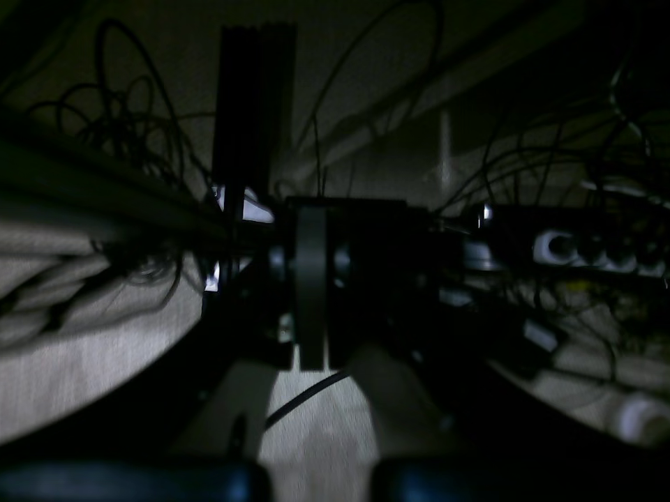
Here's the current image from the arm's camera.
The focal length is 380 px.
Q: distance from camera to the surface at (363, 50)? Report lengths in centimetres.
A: 49.0 cm
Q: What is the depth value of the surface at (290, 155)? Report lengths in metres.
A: 0.498 m
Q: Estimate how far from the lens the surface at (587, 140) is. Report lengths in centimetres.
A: 47.9 cm
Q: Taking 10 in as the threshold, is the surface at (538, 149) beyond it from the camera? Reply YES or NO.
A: YES
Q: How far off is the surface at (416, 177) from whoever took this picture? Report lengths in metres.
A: 0.490 m
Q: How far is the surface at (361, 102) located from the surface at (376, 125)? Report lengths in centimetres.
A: 3.4 cm
